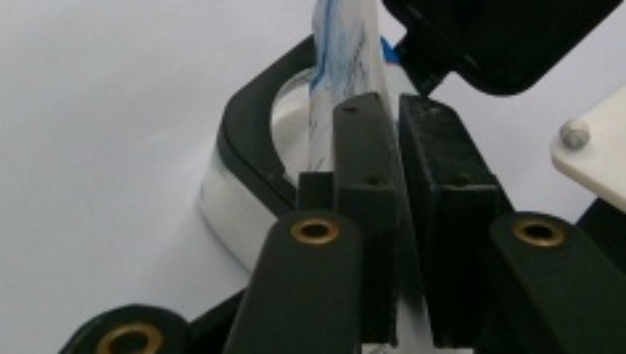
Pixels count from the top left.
please estimate depth for the small white container at [262, 122]
I need it in meters.
0.193 m

please estimate depth for point [43, 96]
I need it in meters.
0.261 m

please estimate depth for point [93, 59]
I need it in meters.
0.275 m

please estimate depth for point [207, 157]
I need it in meters.
0.272 m

please estimate depth for point [9, 35]
I need it in meters.
0.268 m

please estimate depth for point [310, 350]
I need it in meters.
0.057 m

please estimate depth for point [159, 96]
I need it in meters.
0.277 m

How far does the camera sit from point [595, 48]? I need it in meters.
0.384 m

